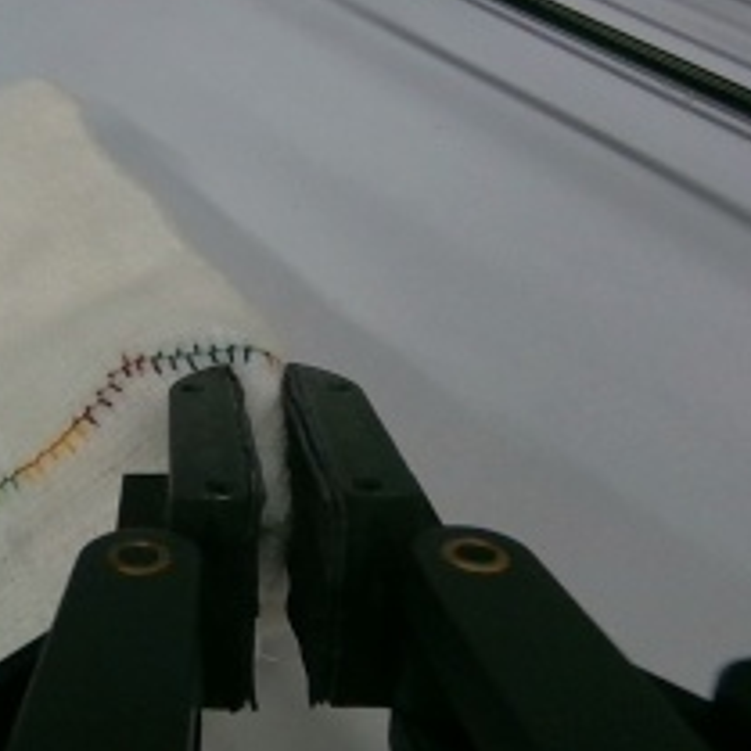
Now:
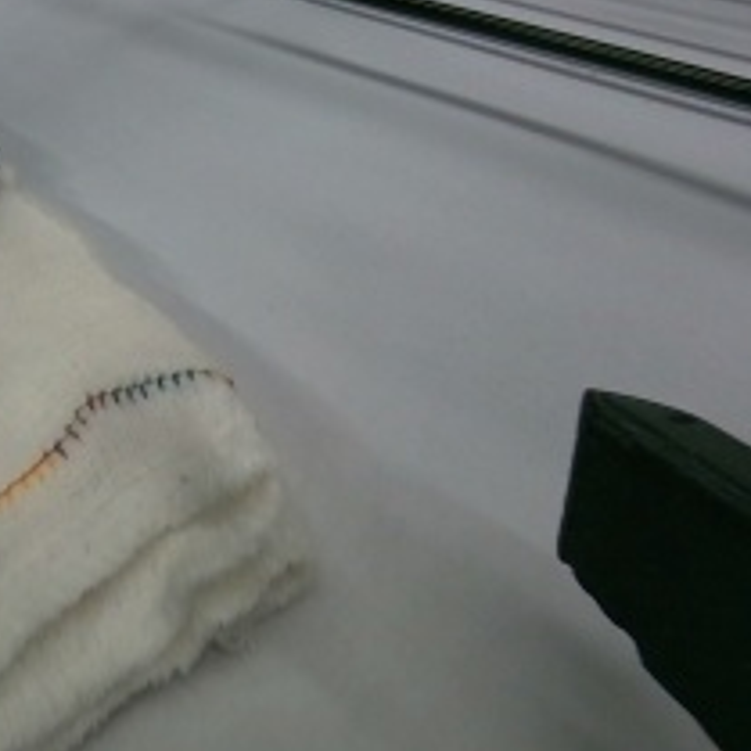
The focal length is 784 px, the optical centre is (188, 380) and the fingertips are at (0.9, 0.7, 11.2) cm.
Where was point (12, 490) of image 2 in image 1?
[43, 459]
